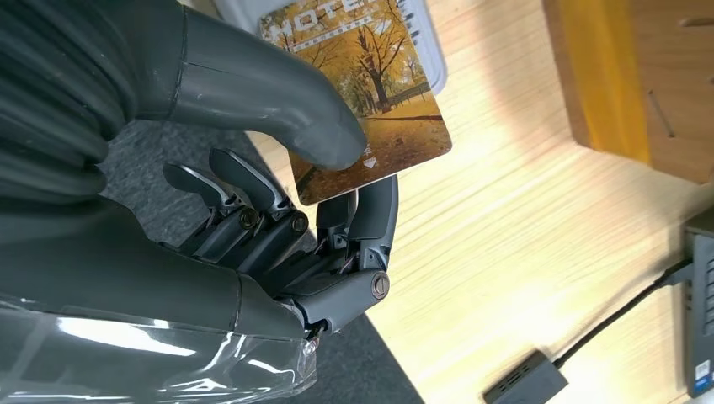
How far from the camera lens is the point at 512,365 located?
0.405 m

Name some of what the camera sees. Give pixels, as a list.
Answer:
- card (362,84)
